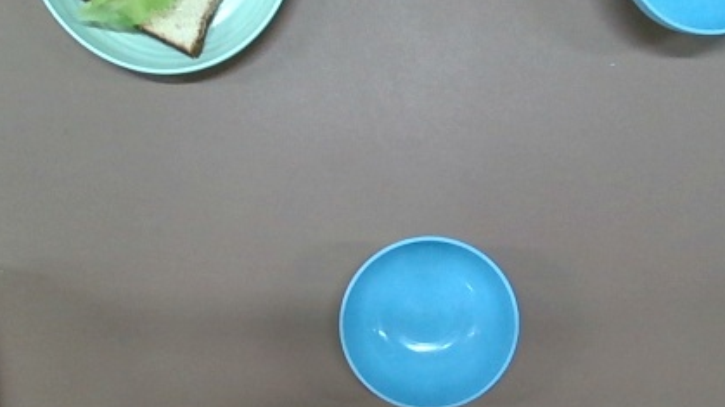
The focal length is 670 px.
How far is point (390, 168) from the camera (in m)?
0.54
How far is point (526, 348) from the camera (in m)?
0.56
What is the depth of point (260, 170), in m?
0.54
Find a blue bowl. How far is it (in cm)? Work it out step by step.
Position in the image: (429, 317)
Endpoints: (340, 323), (518, 323)
Span in the image = 518 − 340 = 178 px
Real span ≈ 14.0 cm
Depth = focal length × real span ÷ span in the image = 670 × 14.0 ÷ 178 = 52.7 cm
